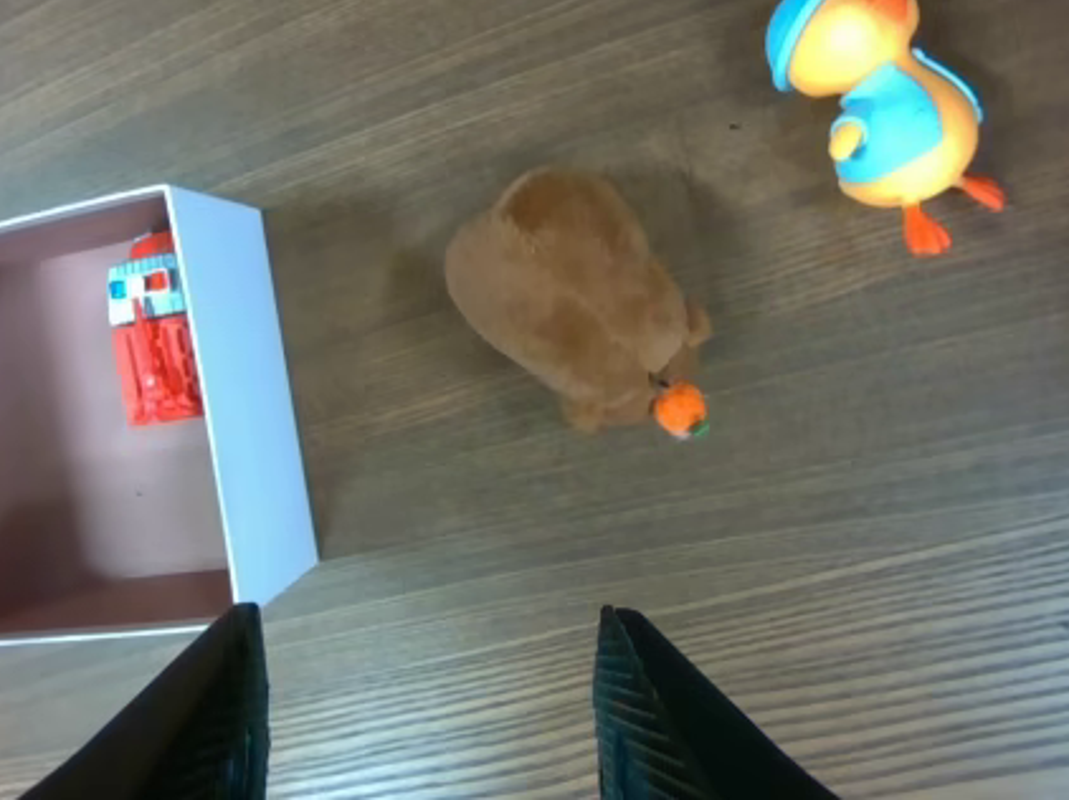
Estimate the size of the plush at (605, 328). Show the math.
Actual span ≈ 12.7 cm
Edges: (496, 204), (697, 432)
Span in pixels = sqrt((697 - 496)^2 + (432 - 204)^2) = 304 px
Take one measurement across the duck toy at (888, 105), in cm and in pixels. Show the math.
Actual span ≈ 5.5 cm
Edges: (828, 144), (946, 69)
Span in pixels = sqrt((946 - 828)^2 + (144 - 69)^2) = 140 px
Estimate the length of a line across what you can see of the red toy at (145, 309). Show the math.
Actual span ≈ 8.9 cm
Edges: (134, 241), (165, 421)
Span in pixels = sqrt((165 - 134)^2 + (421 - 241)^2) = 183 px
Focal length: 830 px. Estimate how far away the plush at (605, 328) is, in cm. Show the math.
Depth = focal length * actual span / span in pixels = 830 * 12.7 / 304 = 34.7 cm
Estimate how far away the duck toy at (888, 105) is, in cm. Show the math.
Depth = focal length * actual span / span in pixels = 830 * 5.5 / 140 = 32.6 cm
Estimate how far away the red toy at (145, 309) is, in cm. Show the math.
Depth = focal length * actual span / span in pixels = 830 * 8.9 / 183 = 40.4 cm
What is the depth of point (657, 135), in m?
0.39
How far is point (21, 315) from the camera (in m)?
0.47
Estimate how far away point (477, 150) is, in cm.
40.7
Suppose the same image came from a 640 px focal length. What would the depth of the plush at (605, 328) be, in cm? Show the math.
Depth = focal length * actual span / span in pixels = 640 * 12.7 / 304 = 26.7 cm
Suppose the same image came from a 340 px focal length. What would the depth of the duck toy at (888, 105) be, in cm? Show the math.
Depth = focal length * actual span / span in pixels = 340 * 5.5 / 140 = 13.4 cm
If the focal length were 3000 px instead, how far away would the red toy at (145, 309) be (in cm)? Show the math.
Depth = focal length * actual span / span in pixels = 3000 * 8.9 / 183 = 145.9 cm
